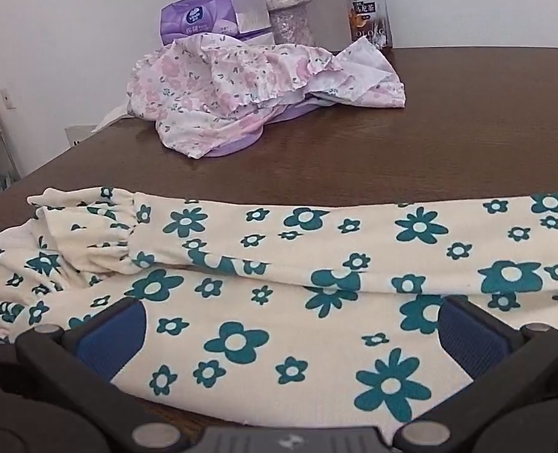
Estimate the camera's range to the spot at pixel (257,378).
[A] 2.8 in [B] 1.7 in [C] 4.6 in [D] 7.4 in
[D]
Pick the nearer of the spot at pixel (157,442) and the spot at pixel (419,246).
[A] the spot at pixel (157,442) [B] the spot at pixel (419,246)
[A]
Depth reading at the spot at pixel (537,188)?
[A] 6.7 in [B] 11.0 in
[B]
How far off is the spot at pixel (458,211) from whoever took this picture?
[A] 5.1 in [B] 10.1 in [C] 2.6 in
[B]
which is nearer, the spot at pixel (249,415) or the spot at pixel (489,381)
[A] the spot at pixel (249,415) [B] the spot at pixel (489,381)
[B]
